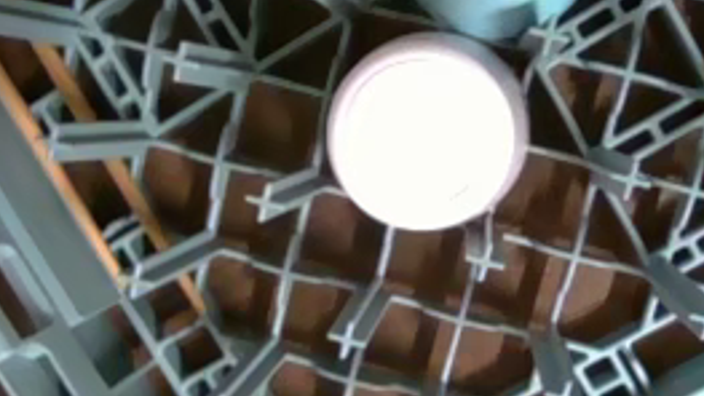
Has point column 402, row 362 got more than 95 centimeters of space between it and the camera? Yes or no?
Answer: no
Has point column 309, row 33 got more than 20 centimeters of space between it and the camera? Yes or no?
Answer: yes
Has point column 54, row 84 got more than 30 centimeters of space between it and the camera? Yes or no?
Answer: yes
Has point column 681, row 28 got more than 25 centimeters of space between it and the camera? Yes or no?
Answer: yes
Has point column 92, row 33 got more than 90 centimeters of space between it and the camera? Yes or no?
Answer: no
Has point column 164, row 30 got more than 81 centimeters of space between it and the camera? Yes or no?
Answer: no
